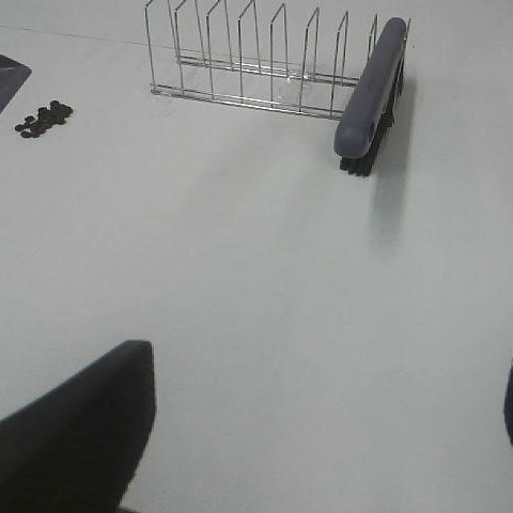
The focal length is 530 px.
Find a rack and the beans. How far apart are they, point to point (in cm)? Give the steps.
Rack: at (258, 59), depth ≈ 72.3 cm
Beans: at (43, 119), depth ≈ 59.3 cm
Gap across the image ≈ 24.4 cm
Depth gap = 72.3 − 59.3 = 13.0 cm
Total distance = √(gap across the image² + depth gap²) = √(24.4² + 13.0²) = 27.6 cm
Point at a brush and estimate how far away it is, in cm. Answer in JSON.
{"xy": [371, 90], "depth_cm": 46.0}
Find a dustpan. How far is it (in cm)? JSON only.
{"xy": [2, 80], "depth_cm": 63.7}
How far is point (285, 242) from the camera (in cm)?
49.2
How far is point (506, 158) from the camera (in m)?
0.60
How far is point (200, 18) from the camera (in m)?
0.79
